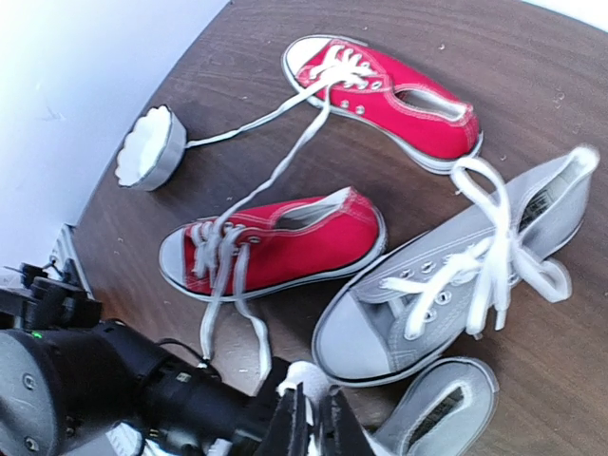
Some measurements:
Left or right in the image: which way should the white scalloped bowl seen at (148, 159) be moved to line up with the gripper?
right
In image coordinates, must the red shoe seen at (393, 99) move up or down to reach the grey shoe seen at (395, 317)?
down
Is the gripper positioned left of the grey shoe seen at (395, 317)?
yes
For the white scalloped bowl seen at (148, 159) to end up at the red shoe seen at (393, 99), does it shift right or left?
right
